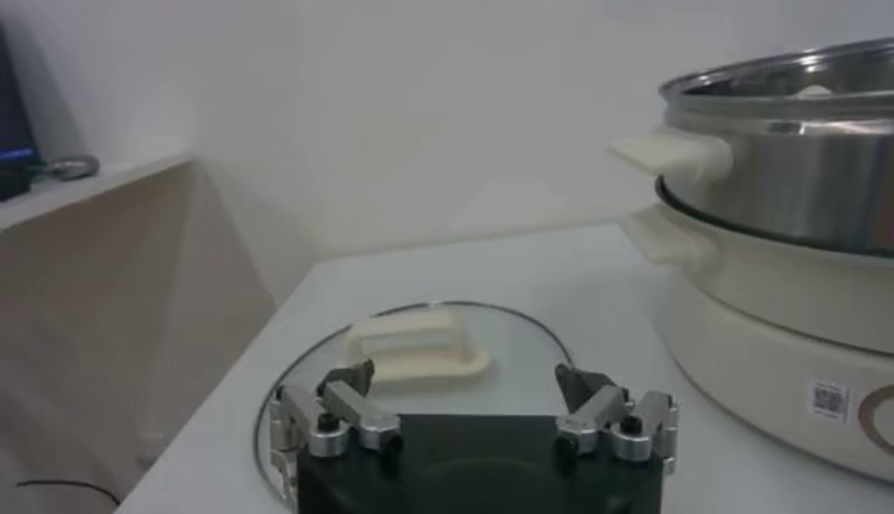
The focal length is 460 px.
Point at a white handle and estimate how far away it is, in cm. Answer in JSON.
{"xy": [665, 152], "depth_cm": 27.1}
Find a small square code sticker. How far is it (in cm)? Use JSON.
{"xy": [830, 400], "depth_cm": 25.4}
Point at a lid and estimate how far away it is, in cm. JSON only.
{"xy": [510, 386], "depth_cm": 39.5}
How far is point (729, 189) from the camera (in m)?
0.26
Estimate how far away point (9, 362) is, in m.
0.92
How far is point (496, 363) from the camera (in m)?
0.42
